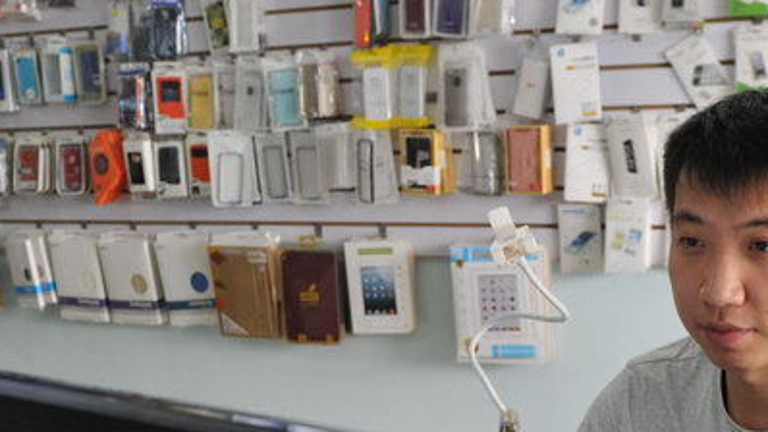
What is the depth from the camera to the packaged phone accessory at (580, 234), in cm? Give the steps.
Opposite edges: (580, 203), (580, 275)
Actual size parallel to the image plane ≈ 20.4 cm
Size in the image = 275 - 203 = 72 px
Focal length ≈ 1200 px
Depth = focal length · actual size / size in the image = 1200 · 20.4 / 72 = 340.0 cm
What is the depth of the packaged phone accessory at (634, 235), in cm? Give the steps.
Opposite edges: (634, 198), (634, 273)
Actual size parallel to the image plane ≈ 20.8 cm
Size in the image = 273 - 198 = 75 px
Depth = focal length · actual size / size in the image = 1200 · 20.8 / 75 = 332.8 cm
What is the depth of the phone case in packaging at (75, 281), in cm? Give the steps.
Opposite edges: (70, 230), (85, 321)
Actual size parallel to the image plane ≈ 32.7 cm
Size in the image = √((85 - 70)² + (321 - 230)²) = 92 px
Depth = focal length · actual size / size in the image = 1200 · 32.7 / 92 = 426.5 cm
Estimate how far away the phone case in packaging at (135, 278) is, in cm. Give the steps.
Opposite edges: (121, 231), (139, 324)
Actual size parallel to the image plane ≈ 32.8 cm
Size in the image = √((139 - 121)² + (324 - 231)²) = 95 px
Depth = focal length · actual size / size in the image = 1200 · 32.8 / 95 = 414.3 cm
